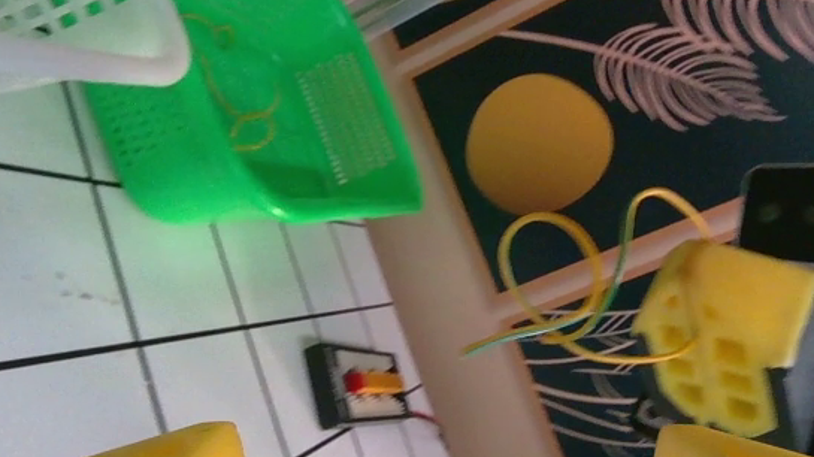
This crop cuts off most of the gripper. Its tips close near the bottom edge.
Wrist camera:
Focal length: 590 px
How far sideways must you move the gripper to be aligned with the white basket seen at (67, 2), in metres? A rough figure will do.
0.18 m to the left

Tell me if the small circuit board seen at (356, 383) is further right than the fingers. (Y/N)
N

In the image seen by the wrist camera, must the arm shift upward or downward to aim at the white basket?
Up

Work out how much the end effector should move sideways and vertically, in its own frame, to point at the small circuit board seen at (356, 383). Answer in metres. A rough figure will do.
0.07 m to the left and 0.26 m down

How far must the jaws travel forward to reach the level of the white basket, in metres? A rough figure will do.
Approximately 0.23 m

